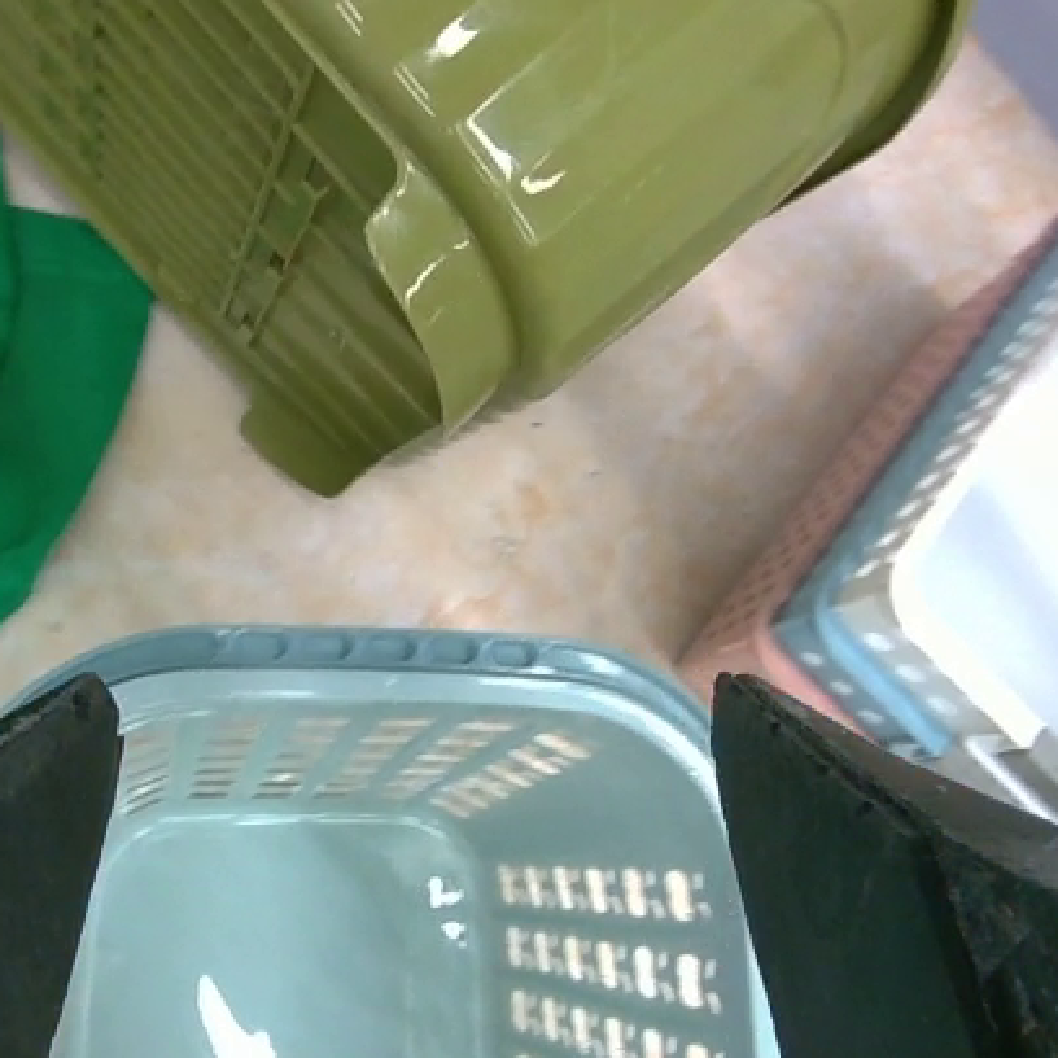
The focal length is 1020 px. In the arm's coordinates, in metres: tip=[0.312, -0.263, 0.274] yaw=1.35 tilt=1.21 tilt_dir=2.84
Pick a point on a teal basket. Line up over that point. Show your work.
Teal basket: pixel (416, 940)
Going straight down, the gripper lands at: (280, 836)
Offset right in the picture ≈ 0.055 m
Offset up in the picture ≈ -0.038 m
Picture right, in the arm's axes = (cos(yaw), sin(yaw)) = (cos(1.35), sin(1.35)) = (0.219, 0.976)
Picture up, in the arm's axes = (-sin(yaw), cos(yaw)) = (-0.976, 0.219)
Move = offset right × picture right + offset up × picture up = 0.055 × (0.219, 0.976) + (-0.038) × (-0.976, 0.219) = (0.049, 0.045) m
Goal = tip + move = (0.312, -0.263) + (0.049, 0.045) = (0.361, -0.218) m
Length of the move = √(0.049² + 0.045²) = 0.067 m
Lined up to begin with (within 0.02 m)? 0.067 ≥ 0.02, so no
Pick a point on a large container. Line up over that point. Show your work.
Large container: pixel (411, 175)
Going straight down, the gripper lands at: (280, 836)
Offset right in the picture ≈ 0.005 m
Offset up in the picture ≈ 0.118 m
Picture right, in the arm's axes = (cos(yaw), sin(yaw)) = (cos(1.35), sin(1.35)) = (0.219, 0.976)
Picture up, in the arm's axes = (-sin(yaw), cos(yaw)) = (-0.976, 0.219)
Move = offset right × picture right + offset up × picture up = 0.005 × (0.219, 0.976) + 0.118 × (-0.976, 0.219) = (-0.114, 0.031) m
Goal = tip + move = (0.312, -0.263) + (-0.114, 0.031) = (0.198, -0.232) m
Length of the move = √((-0.114)² + 0.031²) = 0.118 m
Lined up to begin with (within 0.02 m)? 0.118 ≥ 0.02, so no
